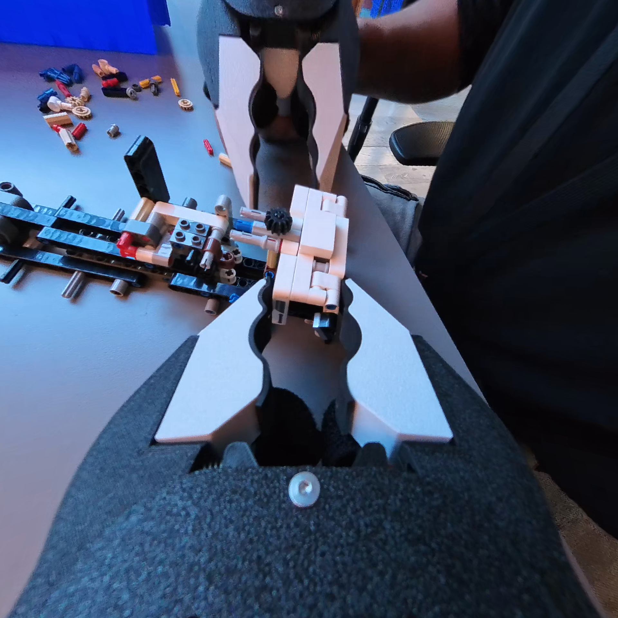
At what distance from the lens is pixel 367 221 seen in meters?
0.238

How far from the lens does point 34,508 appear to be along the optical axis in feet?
0.370

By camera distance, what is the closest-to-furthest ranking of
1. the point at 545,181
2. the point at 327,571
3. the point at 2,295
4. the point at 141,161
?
the point at 327,571, the point at 141,161, the point at 2,295, the point at 545,181

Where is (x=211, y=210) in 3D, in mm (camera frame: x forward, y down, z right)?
(206, -78, -78)

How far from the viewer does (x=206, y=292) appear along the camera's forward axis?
15.6 cm

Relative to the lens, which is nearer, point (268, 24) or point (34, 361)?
point (34, 361)

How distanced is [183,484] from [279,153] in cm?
27.7

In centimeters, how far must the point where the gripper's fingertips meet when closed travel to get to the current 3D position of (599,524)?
27.0

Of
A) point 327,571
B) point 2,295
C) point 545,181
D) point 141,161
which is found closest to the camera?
point 327,571

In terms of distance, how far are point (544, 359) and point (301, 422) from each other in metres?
0.183

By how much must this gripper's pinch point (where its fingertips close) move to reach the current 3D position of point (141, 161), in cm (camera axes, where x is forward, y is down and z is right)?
(-2.8, -5.7, -8.1)

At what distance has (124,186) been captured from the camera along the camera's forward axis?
0.648 ft

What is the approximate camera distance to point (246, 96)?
15.9cm

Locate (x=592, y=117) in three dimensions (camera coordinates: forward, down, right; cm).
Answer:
(15.3, -11.3, 16.7)

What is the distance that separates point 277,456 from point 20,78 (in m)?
0.374

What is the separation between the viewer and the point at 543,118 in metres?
0.175

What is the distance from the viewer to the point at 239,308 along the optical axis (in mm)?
109

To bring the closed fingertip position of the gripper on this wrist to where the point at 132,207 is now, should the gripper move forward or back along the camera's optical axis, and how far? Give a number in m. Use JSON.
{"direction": "forward", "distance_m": 0.039}

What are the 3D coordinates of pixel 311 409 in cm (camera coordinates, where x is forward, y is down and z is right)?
(15.5, 6.0, 0.1)

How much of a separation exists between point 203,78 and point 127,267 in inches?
10.07

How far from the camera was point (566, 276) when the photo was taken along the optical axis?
0.570 feet

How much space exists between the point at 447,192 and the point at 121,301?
303mm

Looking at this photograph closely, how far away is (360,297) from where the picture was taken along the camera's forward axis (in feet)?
0.385

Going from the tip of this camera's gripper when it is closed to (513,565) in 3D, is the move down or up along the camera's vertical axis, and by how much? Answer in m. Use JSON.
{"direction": "down", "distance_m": 0.055}

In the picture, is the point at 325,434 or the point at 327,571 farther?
the point at 325,434

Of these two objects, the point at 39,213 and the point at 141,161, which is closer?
the point at 141,161

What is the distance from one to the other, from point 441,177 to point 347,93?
0.160 meters
